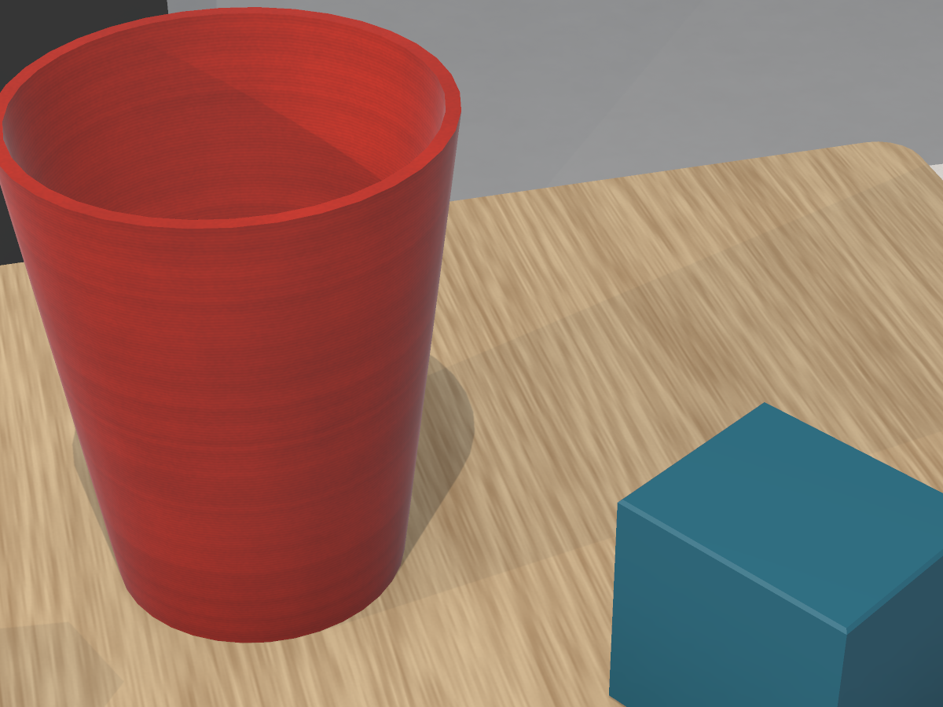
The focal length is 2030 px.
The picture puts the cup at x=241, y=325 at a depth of 367 mm.
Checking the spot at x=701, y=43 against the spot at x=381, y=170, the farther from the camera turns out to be the spot at x=701, y=43.
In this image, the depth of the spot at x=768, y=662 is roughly 370 mm.
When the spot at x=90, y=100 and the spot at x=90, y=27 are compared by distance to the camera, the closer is the spot at x=90, y=100.
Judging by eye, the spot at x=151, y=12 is 1432 mm from the camera.
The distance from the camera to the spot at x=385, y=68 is 416 mm.
